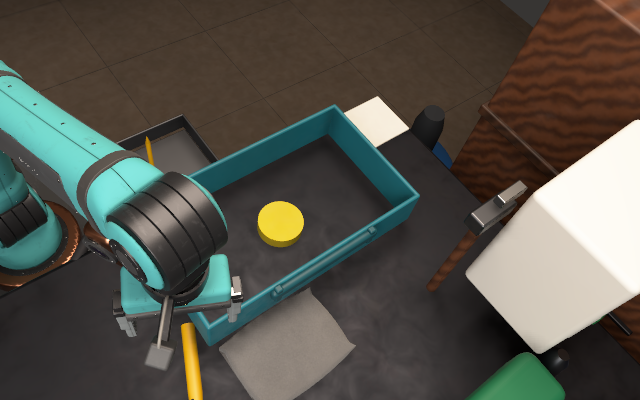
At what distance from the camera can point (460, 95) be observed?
2.677 m

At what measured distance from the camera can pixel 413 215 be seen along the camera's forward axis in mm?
1282

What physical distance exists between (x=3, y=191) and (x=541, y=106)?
3.855 ft

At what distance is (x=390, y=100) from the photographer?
2.590 metres

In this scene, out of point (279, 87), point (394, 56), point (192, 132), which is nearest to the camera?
point (192, 132)

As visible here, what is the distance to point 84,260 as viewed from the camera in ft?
3.629

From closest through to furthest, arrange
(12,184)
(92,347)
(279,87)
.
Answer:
1. (92,347)
2. (12,184)
3. (279,87)

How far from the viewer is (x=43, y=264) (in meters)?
1.417

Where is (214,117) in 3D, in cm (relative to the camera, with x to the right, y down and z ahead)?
(-45.8, -35.8, 238.1)

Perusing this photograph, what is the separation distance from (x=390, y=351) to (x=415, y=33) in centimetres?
216.2

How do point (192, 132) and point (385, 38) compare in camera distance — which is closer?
point (192, 132)

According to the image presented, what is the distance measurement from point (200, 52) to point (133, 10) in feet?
1.377

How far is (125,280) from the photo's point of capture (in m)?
0.565

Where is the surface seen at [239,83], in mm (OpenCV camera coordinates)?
(-368, -533, 2508)

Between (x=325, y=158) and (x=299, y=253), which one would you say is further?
(x=325, y=158)

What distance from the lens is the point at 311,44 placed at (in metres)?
2.715

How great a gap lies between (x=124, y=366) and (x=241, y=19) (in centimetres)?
210.9

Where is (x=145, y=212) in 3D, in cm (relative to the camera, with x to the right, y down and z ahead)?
(-14.3, 1.0, 44.9)

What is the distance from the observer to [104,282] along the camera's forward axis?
1.088m

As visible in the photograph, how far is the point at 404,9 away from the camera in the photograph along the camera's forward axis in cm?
296.9

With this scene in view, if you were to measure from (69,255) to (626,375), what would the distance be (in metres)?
1.350

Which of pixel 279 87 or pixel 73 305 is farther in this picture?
pixel 279 87

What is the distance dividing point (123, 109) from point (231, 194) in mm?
1318
